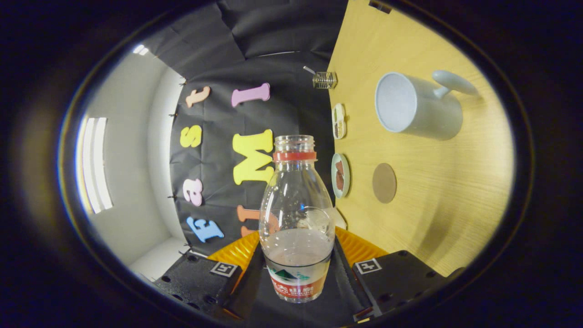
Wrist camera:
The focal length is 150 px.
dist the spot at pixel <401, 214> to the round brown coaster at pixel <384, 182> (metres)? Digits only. 0.105
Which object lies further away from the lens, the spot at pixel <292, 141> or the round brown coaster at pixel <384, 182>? round brown coaster at pixel <384, 182>
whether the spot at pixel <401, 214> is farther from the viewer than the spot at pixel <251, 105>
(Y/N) N
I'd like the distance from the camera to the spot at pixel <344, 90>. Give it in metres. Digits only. 0.526
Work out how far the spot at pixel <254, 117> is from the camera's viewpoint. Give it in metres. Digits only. 0.865
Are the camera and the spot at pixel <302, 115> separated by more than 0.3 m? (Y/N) Y
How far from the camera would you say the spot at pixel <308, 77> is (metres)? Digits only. 0.802
